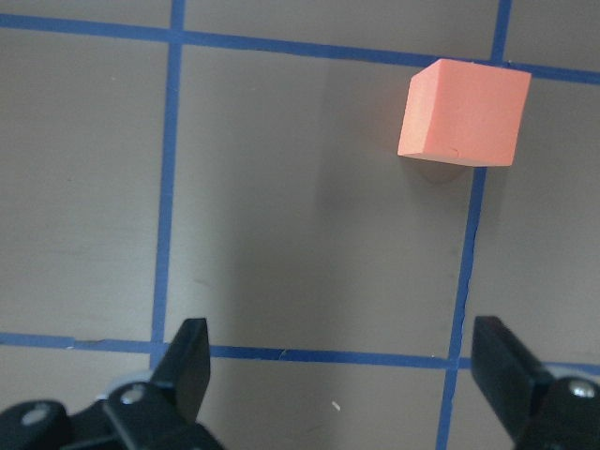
[INFO] true distance the spot at (80, 202) to the spot at (104, 219): 22 millimeters.
[INFO] true distance the spot at (575, 98) to the spot at (412, 412): 287 millimeters.
[INFO] true distance the spot at (556, 413) to the spot at (580, 300): 326 millimeters.
[INFO] measured depth of the spot at (556, 413): 91 millimeters.
[INFO] the spot at (80, 202) z-depth: 334 millimeters.
[INFO] distance from camera to the spot at (104, 219): 336 millimeters.
[INFO] depth reading for the spot at (580, 300): 364 millimeters.
